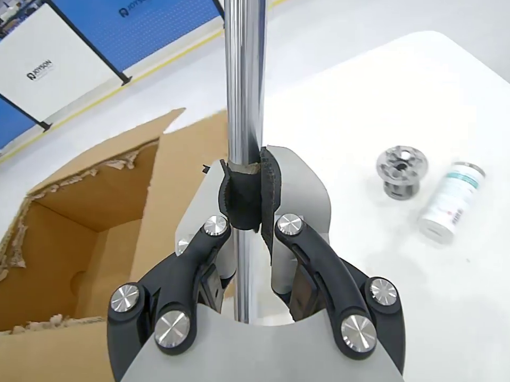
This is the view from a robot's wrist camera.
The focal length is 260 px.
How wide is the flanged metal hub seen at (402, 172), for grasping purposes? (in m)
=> 0.055
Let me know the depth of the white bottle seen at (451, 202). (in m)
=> 0.271
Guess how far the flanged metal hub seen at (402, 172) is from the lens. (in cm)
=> 29.8
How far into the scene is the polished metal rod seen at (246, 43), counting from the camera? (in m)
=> 0.104
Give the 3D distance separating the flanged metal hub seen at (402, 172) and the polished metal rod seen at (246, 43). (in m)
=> 0.262
